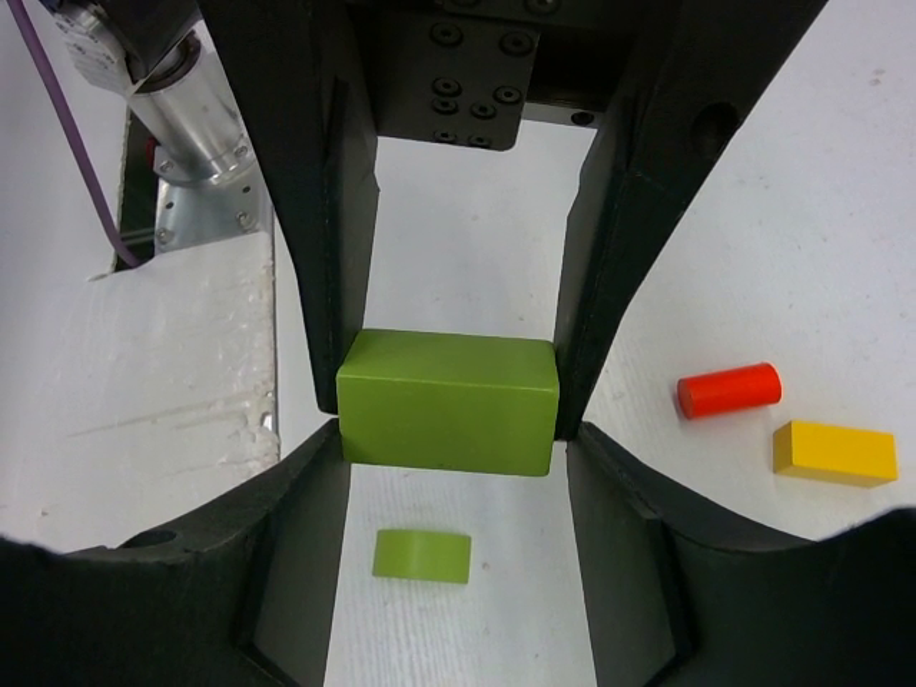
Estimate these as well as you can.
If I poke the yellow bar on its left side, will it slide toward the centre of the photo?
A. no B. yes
A
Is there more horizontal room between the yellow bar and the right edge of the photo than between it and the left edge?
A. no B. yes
A
